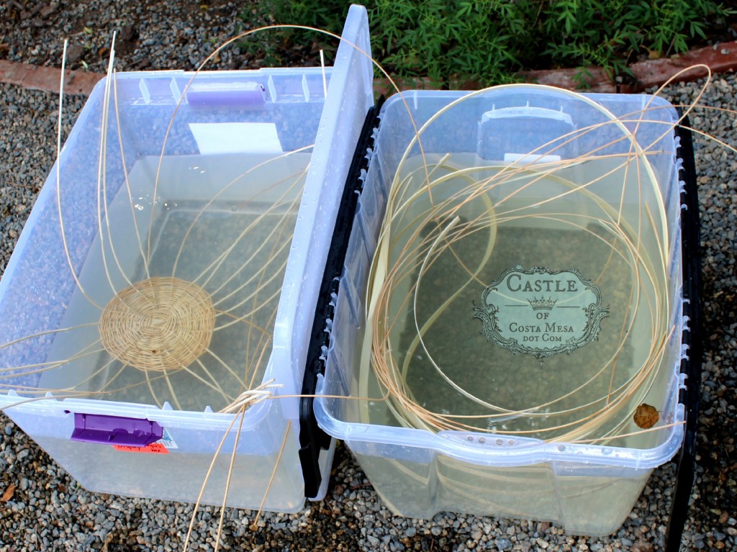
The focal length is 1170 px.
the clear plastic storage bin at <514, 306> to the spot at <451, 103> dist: 1.0 feet
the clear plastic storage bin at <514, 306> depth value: 5.3 feet
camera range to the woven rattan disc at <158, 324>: 5.2 feet
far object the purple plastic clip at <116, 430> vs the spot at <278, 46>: the spot at <278, 46>
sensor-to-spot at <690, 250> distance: 4.5 feet
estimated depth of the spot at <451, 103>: 5.1 feet
